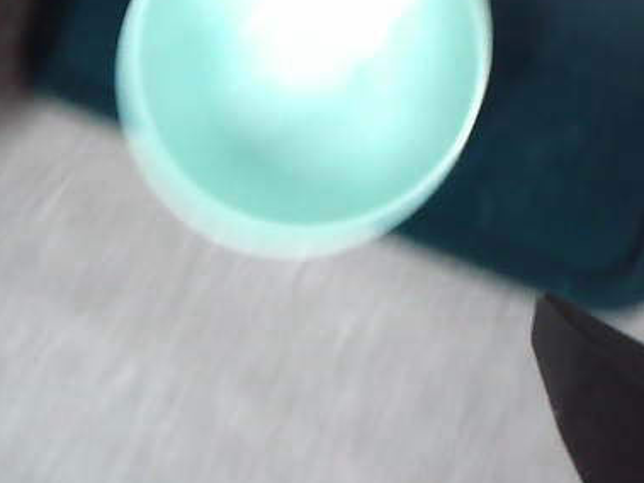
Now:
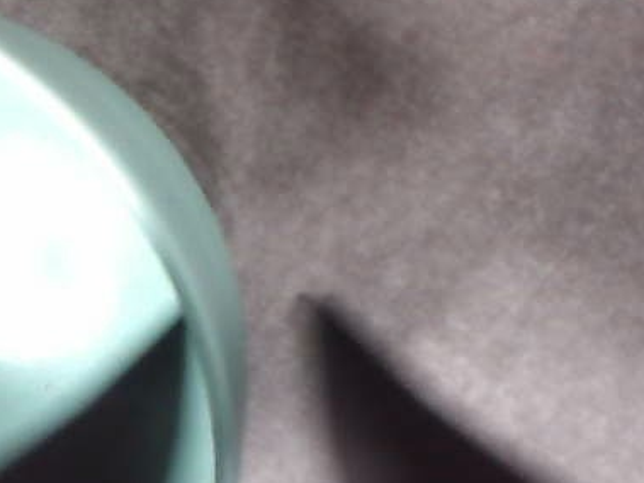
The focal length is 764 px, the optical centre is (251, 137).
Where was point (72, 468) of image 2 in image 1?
on the gripper
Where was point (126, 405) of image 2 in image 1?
on the gripper
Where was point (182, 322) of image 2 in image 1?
on the gripper
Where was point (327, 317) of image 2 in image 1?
on the gripper
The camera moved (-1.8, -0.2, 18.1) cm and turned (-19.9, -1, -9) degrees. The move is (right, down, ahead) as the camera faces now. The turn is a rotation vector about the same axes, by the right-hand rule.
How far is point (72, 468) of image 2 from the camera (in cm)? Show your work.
Same point in image 1: it moves with the camera, so can't triangulate
Depth ≈ 7.5 cm
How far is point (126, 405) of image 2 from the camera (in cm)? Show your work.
Same point in image 1: it moves with the camera, so can't triangulate
Depth ≈ 8.7 cm
